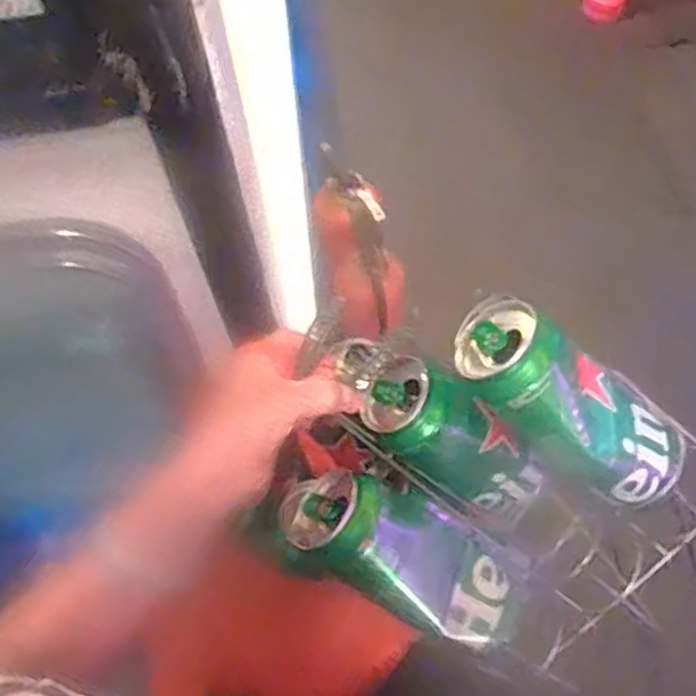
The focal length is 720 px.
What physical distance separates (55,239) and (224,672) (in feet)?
1.622

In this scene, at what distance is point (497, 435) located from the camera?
49.8 cm

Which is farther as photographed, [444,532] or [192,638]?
[192,638]

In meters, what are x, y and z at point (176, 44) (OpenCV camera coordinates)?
(-0.143, -0.252, 0.600)

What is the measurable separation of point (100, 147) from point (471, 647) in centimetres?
57.2

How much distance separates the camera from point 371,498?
1.470 feet

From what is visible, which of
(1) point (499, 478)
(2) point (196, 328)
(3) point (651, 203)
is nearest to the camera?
(1) point (499, 478)

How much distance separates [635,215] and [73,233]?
7.614 ft

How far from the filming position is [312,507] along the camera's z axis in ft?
1.510

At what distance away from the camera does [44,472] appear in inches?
41.10

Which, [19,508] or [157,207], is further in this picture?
[19,508]

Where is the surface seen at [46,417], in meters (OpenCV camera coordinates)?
(-0.424, 0.098, 1.011)

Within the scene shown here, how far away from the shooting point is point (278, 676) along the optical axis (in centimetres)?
60.3

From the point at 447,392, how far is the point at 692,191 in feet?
7.705

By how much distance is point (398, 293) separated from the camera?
1.485 m

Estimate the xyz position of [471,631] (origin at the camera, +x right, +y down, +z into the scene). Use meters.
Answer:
(0.083, 0.191, 0.486)

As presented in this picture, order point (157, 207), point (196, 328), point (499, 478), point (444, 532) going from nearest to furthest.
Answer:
point (444, 532), point (499, 478), point (157, 207), point (196, 328)

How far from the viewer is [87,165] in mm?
733

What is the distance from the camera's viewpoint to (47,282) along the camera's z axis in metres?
0.852

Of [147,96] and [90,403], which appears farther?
[90,403]

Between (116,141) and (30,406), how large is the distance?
0.446 metres

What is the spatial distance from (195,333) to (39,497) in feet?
1.124

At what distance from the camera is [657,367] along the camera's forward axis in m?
2.442
